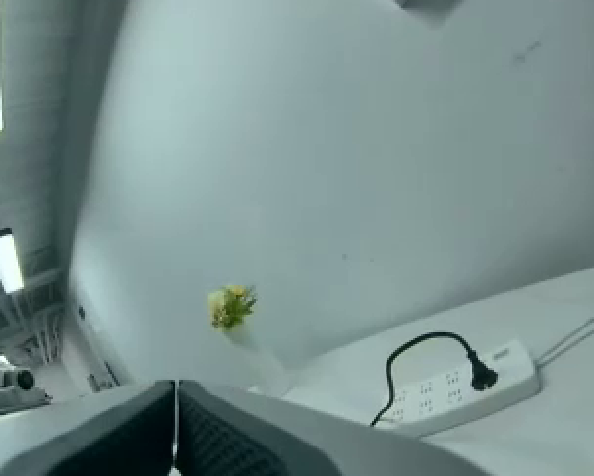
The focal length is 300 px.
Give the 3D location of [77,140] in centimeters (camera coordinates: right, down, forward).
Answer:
(-130.2, -63.5, 142.6)

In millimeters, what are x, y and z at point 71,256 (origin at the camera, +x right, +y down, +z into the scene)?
(-2060, 190, 2208)

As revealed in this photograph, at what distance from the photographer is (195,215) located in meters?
1.08

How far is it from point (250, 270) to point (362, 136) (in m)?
0.57

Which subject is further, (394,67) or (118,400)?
(394,67)

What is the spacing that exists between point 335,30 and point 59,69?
62.42 inches

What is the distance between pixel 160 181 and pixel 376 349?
0.99 metres

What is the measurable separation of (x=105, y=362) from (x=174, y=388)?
3643 millimetres

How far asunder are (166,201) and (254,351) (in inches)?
28.94

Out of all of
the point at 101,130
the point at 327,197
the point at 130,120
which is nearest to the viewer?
the point at 327,197

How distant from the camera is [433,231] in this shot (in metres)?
0.69

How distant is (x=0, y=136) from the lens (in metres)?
1.13

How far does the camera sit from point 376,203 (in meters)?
0.74

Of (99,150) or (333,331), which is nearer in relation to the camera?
(333,331)

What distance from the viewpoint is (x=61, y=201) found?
1.92 m

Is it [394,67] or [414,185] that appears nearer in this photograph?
[394,67]

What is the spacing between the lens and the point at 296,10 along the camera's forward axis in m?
0.65

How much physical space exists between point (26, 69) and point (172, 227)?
4.094ft

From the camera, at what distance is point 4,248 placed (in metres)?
1.48

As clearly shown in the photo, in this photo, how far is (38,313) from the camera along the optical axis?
296.0 centimetres

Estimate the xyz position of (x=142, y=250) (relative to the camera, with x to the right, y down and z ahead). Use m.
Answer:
(-0.796, 0.071, 1.408)

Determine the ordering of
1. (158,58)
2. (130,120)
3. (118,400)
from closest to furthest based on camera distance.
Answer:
(118,400)
(158,58)
(130,120)

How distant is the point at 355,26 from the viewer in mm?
609
